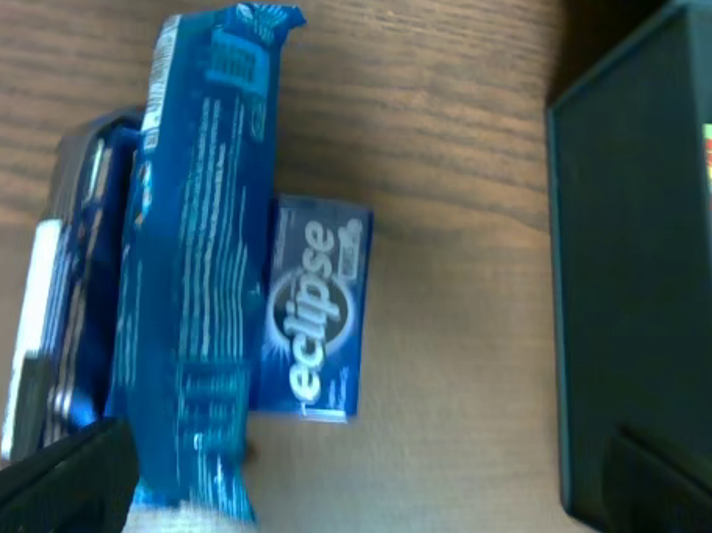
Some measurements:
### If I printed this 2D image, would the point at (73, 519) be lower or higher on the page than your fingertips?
Lower

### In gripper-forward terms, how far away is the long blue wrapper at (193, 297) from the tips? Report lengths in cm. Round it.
7 cm

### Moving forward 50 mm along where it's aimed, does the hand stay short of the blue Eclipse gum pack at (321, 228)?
Yes

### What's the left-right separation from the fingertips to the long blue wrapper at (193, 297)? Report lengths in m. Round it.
0.05 m to the left

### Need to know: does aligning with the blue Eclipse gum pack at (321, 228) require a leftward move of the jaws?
Yes

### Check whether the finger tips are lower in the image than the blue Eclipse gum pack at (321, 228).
Yes

